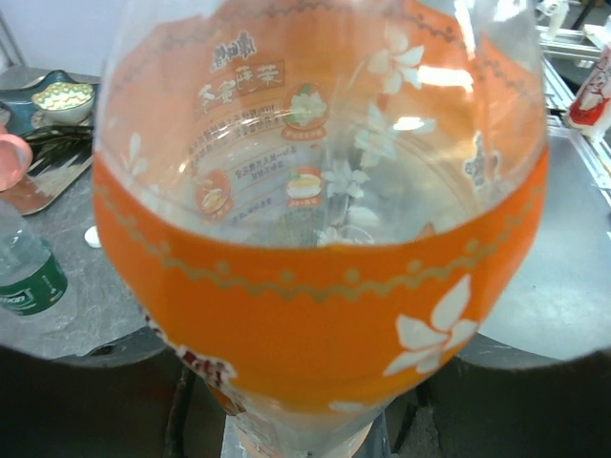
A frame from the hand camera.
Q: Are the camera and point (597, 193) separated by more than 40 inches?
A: no
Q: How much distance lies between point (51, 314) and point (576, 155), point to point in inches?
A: 37.6 inches
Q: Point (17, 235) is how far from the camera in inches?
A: 13.1 inches
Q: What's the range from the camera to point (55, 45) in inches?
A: 31.1 inches
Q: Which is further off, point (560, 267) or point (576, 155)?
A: point (576, 155)
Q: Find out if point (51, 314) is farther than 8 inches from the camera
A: yes
